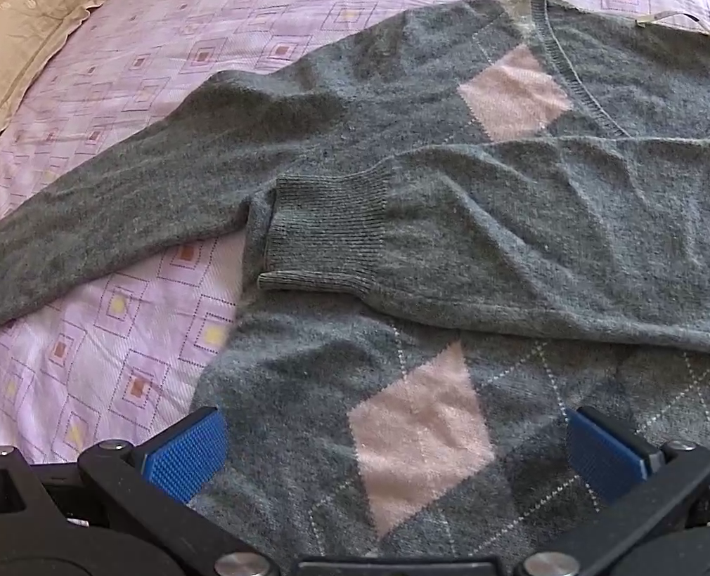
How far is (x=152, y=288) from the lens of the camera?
0.964 ft

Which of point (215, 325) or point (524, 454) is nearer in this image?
point (524, 454)

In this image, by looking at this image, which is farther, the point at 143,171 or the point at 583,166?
the point at 143,171

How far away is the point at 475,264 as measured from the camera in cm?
23.1

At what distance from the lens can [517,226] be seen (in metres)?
0.23

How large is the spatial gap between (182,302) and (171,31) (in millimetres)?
296

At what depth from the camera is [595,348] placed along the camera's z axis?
201mm

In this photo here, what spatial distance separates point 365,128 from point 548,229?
120 millimetres

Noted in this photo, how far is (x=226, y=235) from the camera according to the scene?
0.29m

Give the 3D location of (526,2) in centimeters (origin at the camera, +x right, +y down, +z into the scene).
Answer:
(10.9, -18.9, 29.6)

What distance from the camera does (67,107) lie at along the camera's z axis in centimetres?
43.3

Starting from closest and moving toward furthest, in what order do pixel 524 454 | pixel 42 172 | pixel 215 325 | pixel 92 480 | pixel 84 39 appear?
pixel 92 480, pixel 524 454, pixel 215 325, pixel 42 172, pixel 84 39

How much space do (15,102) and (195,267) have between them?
1.377 ft

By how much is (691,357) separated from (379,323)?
0.14 meters

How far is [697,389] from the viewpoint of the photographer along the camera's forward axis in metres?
0.18

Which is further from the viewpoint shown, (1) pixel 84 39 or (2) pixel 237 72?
(1) pixel 84 39

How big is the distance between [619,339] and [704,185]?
0.10m

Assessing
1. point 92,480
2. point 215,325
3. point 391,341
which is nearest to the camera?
point 92,480

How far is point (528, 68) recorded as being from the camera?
274 mm

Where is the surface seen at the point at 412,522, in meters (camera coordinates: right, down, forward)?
(0.021, 0.092, 0.191)

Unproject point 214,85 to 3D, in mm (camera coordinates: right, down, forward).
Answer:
(-96, -136, 328)

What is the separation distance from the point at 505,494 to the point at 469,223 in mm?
122

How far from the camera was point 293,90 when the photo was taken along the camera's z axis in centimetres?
31.1
